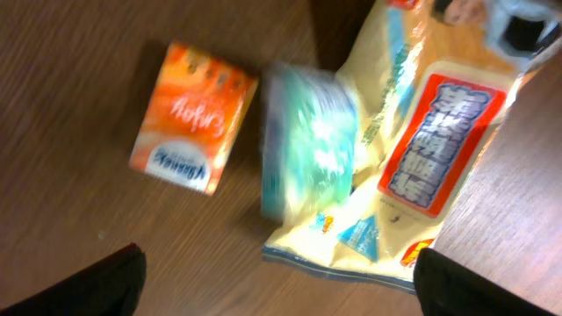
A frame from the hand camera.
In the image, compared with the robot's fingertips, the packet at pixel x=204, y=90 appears higher.
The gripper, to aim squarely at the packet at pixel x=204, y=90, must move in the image up.
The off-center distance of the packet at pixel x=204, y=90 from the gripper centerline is 0.04 m left.
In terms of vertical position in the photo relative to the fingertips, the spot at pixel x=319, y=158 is further up.
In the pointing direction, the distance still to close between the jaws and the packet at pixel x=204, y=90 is 0.09 m.
